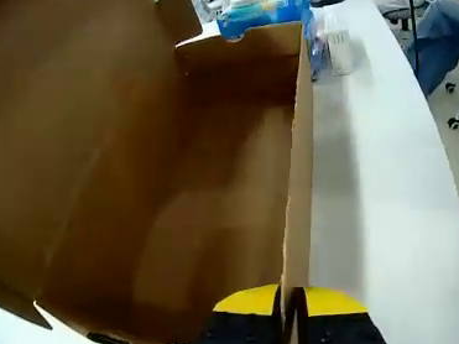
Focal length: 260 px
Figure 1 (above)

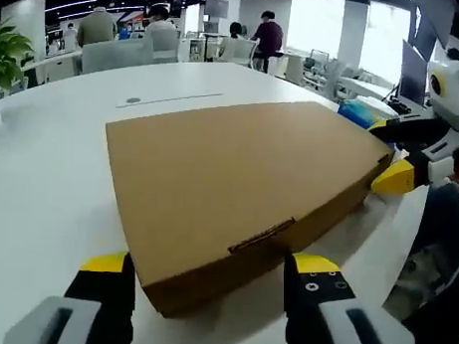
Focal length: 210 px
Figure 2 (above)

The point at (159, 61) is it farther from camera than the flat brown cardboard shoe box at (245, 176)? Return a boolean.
True
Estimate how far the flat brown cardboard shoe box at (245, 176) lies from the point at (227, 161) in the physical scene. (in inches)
0.7 inches.
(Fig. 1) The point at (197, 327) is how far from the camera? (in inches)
6.3 inches.
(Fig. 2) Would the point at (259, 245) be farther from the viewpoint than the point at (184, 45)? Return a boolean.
False
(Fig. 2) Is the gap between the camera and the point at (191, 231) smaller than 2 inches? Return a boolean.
False
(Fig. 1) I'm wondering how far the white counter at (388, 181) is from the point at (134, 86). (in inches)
9.1 inches.
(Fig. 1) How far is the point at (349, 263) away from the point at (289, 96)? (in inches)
7.3 inches.
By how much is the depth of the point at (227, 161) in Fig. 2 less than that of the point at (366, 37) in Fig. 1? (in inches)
7.7 inches.
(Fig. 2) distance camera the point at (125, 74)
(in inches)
29.0 inches.
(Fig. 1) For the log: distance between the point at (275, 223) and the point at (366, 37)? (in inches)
13.6 inches.
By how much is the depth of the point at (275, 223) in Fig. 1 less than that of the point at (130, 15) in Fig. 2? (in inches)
179.4 inches.
